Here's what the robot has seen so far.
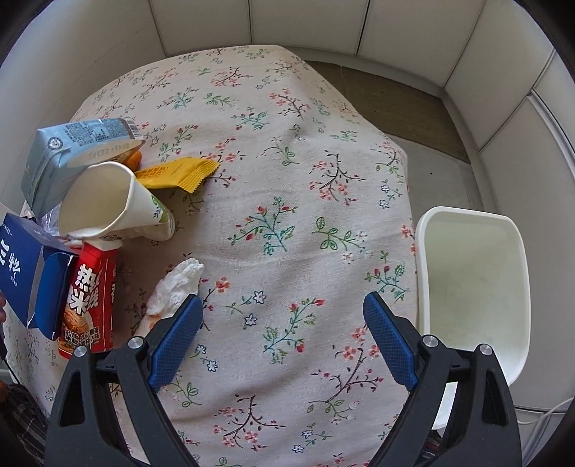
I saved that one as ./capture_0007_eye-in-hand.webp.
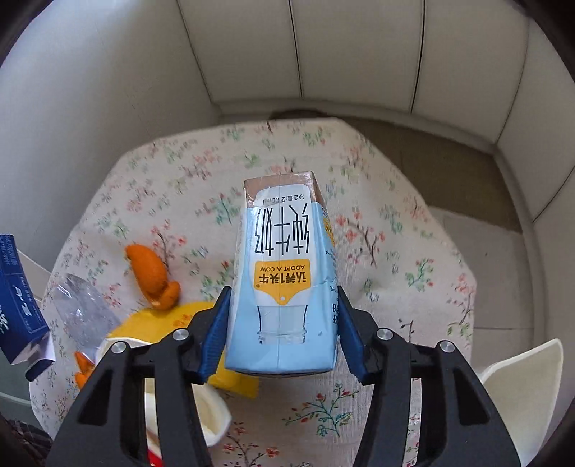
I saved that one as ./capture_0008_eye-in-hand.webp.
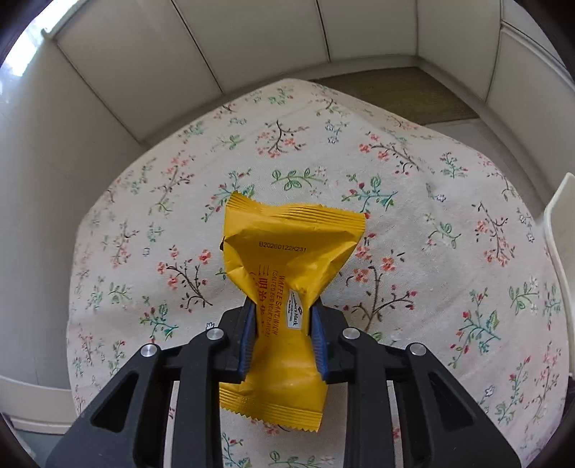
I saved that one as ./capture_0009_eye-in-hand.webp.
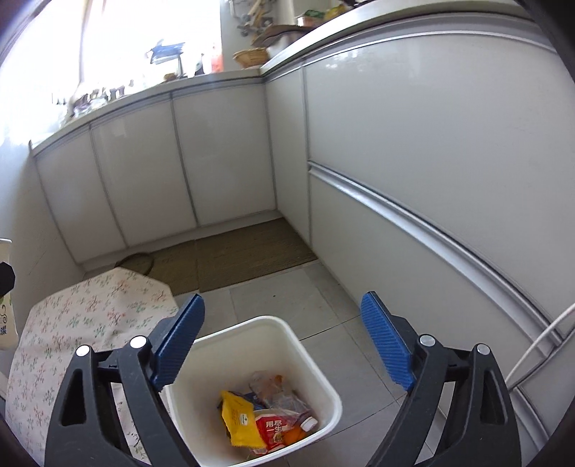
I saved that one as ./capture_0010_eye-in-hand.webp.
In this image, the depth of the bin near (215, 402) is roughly 381 mm.
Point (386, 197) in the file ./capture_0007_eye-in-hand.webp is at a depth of 182 mm.
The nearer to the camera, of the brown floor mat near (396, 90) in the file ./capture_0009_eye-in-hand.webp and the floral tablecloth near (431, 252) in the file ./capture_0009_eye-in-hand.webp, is the floral tablecloth.
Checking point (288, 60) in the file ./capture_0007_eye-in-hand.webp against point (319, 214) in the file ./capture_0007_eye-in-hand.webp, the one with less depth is point (319, 214) in the file ./capture_0007_eye-in-hand.webp.
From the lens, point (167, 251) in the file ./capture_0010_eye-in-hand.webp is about 1016 mm away.
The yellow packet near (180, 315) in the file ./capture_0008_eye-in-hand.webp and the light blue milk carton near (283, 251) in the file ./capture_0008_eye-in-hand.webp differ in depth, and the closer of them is the light blue milk carton.
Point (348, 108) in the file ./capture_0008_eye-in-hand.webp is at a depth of 693 mm.
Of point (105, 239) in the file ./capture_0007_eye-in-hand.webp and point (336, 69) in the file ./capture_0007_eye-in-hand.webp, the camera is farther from point (336, 69) in the file ./capture_0007_eye-in-hand.webp.
